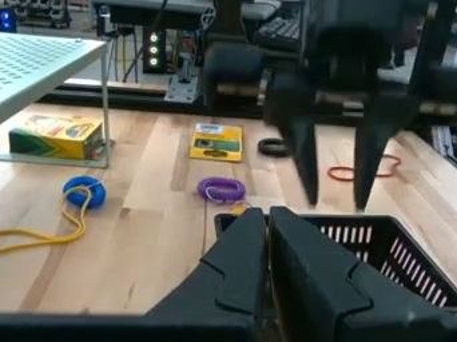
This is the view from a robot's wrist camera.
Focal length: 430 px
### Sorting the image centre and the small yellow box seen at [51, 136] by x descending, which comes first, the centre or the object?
The centre.

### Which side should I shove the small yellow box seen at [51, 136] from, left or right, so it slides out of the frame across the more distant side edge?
Left.

